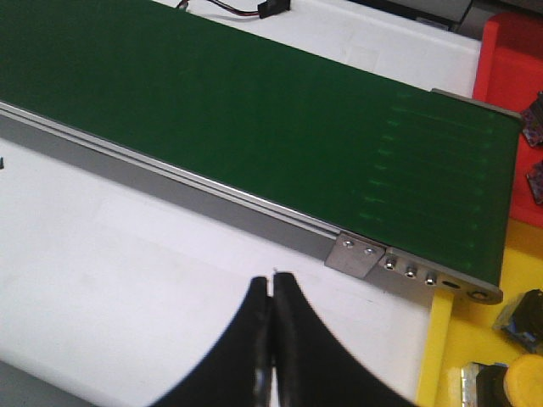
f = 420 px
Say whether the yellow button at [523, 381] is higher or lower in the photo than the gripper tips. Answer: lower
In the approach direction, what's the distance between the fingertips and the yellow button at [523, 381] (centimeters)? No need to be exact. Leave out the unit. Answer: 9
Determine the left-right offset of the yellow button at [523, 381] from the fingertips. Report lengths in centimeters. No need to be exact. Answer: right 14
